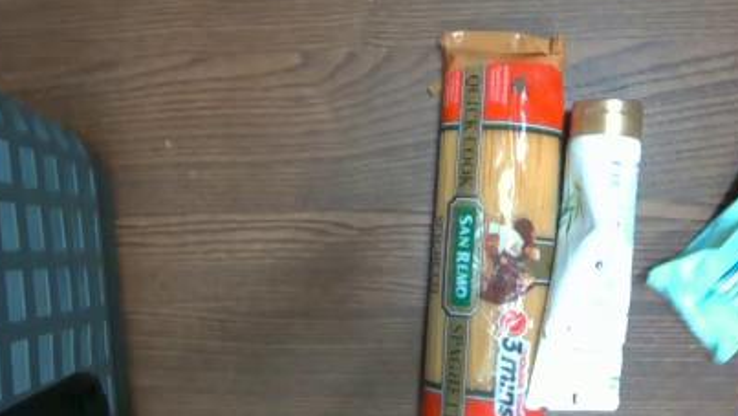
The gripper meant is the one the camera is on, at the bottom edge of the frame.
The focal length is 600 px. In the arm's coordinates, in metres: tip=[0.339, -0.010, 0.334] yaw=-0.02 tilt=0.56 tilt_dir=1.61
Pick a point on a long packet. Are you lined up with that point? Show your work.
Long packet: pixel (495, 220)
Going straight down, the gripper lands at: (426, 292)
Gap right in the picture ≈ 0.046 m
Gap up in the picture ≈ 0.050 m
Picture right, in the arm's axes = (cos(yaw), sin(yaw)) = (cos(-0.02), sin(-0.02)) = (1.000, -0.020)
Picture up, in the arm's axes = (-sin(yaw), cos(yaw)) = (0.020, 1.000)
Move = gap right × picture right + gap up × picture up = 0.046 × (1.000, -0.020) + 0.050 × (0.020, 1.000) = (0.047, 0.049) m
Goal = tip + move = (0.339, -0.010) + (0.047, 0.049) = (0.386, 0.039) m
Length of the move = √(0.047² + 0.049²) = 0.068 m
Lined up (within 0.02 m)? 0.068 ≥ 0.02, so no
